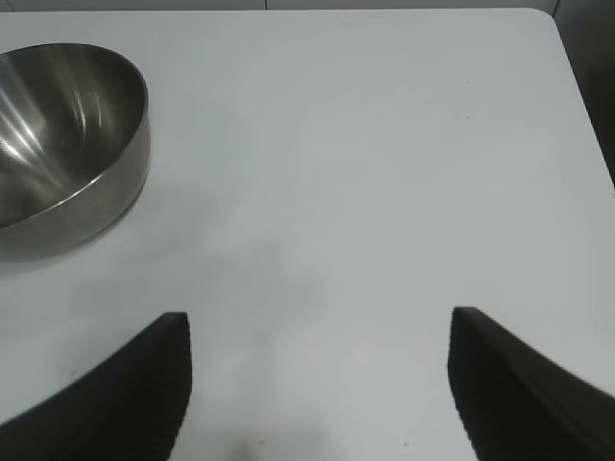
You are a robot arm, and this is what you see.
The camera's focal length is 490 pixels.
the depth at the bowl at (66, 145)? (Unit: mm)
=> 421 mm
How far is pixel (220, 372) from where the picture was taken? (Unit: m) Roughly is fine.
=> 0.31 m
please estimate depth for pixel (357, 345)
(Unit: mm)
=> 315 mm
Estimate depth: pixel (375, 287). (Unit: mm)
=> 340 mm
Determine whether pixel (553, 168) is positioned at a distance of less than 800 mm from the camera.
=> Yes
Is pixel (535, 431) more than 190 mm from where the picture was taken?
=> No
